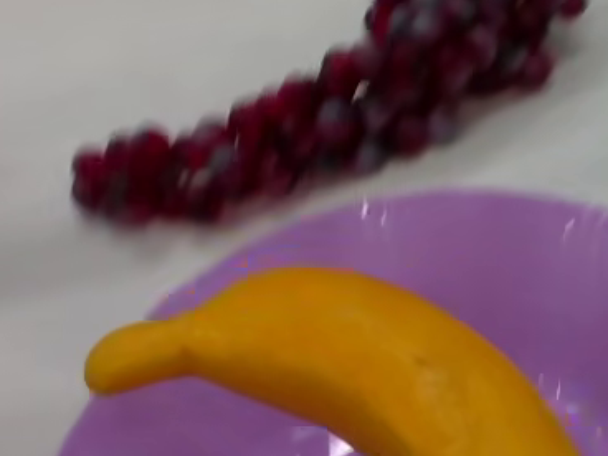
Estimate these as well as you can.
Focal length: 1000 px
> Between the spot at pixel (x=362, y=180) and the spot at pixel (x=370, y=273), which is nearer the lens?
The spot at pixel (x=370, y=273).
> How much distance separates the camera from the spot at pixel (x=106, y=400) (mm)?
304 millimeters.
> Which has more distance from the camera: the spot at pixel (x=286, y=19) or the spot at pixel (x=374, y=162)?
The spot at pixel (x=286, y=19).
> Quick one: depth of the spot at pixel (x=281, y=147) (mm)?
446 millimeters.
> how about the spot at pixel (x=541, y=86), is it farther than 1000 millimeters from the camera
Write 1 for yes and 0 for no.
0
